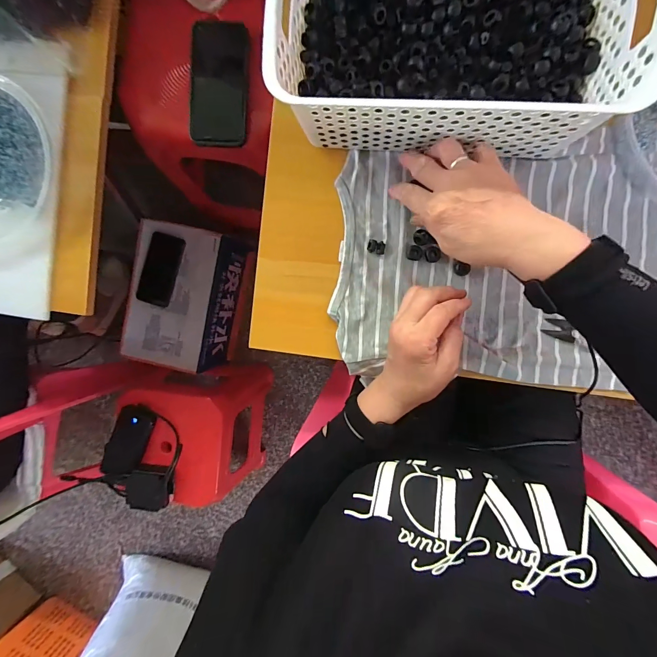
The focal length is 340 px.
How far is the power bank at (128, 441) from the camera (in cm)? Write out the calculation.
Opposite edges: (142, 406), (113, 477)
Real size across the line of sight ≈ 16.0 cm
Size in pixels = √((142 − 113)² + (477 − 406)²) = 77 px
Distance = focal length × real size / size in pixels = 340 × 16.0 / 77 = 70.6 cm
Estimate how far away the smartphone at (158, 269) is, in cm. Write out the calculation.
Opposite edges: (170, 234), (151, 304)
Real size across the line of sight ≈ 16.9 cm
Size in pixels = √((170 − 151)² + (304 − 234)²) = 73 px
Distance = focal length × real size / size in pixels = 340 × 16.9 / 73 = 78.7 cm
